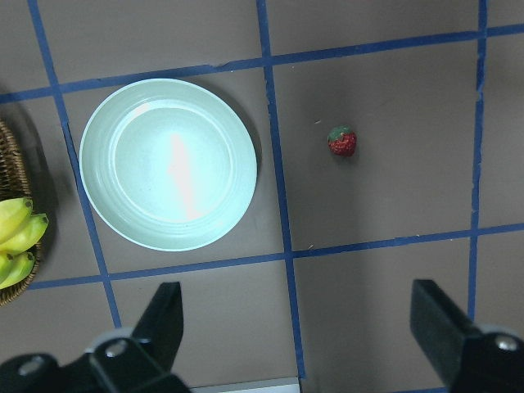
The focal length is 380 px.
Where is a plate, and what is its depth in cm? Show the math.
Position in the image: (168, 160)
Edge pixels: (104, 101), (231, 228)
Apparent size = √((231 − 104)² + (228 − 101)²) = 180 px
True size ≈ 19.7 cm
Depth = focal length × true size / apparent size = 380 × 19.7 / 180 = 41.6 cm
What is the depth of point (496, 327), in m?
0.526
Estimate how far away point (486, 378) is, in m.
0.081
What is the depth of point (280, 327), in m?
0.522
